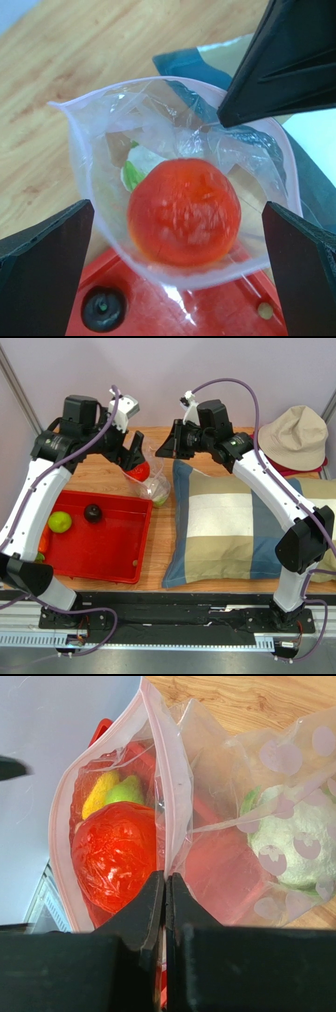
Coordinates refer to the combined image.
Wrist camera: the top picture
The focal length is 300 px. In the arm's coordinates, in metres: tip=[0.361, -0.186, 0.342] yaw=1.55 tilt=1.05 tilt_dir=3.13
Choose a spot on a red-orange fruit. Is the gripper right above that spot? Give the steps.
Red-orange fruit: pixel (185, 211)
Spot straight below the gripper: (178, 211)
Gap right in the image ~ 0.004 m
Gap up in the image ~ 0.000 m
Image right, in the arm's axes = (cos(yaw), sin(yaw)) = (cos(1.55), sin(1.55)) = (0.021, 1.000)
Image up, in the arm's axes = (-sin(yaw), cos(yaw)) = (-1.000, 0.021)
Move = gap right * image right + gap up * image up = 0.004 * (0.021, 1.000) + 0.000 * (-1.000, 0.021) = (0.000, 0.004) m
Goal = tip + move = (0.361, -0.186) + (0.000, 0.004) = (0.361, -0.182) m
Distance to move = sqrt(0.000**2 + 0.004**2) = 0.004 m
Lined up (within 0.02 m)? 0.004 < 0.02, so yes
